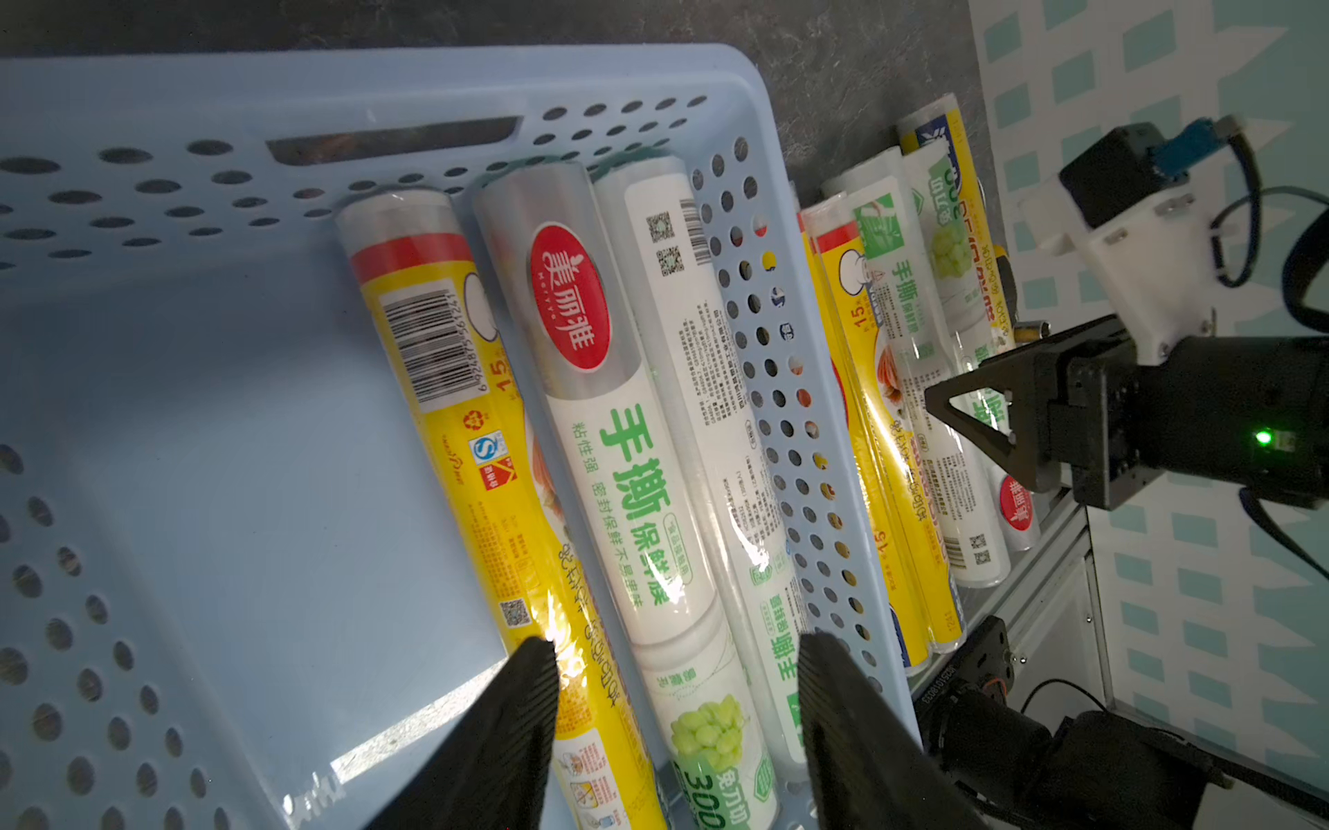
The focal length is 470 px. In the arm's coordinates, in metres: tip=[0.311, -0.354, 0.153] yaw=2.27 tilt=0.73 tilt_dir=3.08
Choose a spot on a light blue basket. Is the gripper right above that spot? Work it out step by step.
Light blue basket: pixel (210, 434)
Where the gripper would land: (536, 552)
Gap right in the picture ≈ -0.102 m
Gap up in the picture ≈ 0.044 m
Picture right, in the arm's axes = (cos(yaw), sin(yaw)) = (cos(2.27), sin(2.27)) = (-0.644, 0.765)
Picture up, in the arm's axes = (-sin(yaw), cos(yaw)) = (-0.765, -0.644)
Move = gap right × picture right + gap up × picture up = -0.102 × (-0.644, 0.765) + 0.044 × (-0.765, -0.644) = (0.032, -0.106) m
Target = tip + move = (0.311, -0.354) + (0.032, -0.106) = (0.343, -0.460) m
Distance to move = √(0.032² + (-0.106)²) = 0.111 m
Lined up (within 0.02 m)? 0.111 ≥ 0.02, so no
